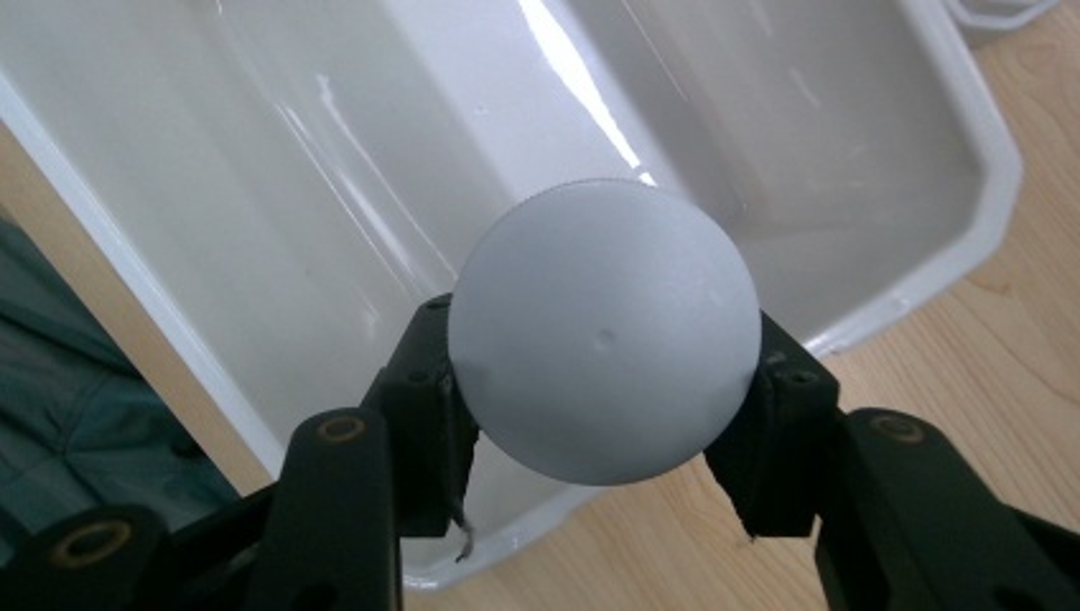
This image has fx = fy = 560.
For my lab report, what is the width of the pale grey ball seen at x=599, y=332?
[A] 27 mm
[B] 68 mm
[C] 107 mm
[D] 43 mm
D

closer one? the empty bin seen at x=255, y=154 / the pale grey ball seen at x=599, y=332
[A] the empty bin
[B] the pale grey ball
B

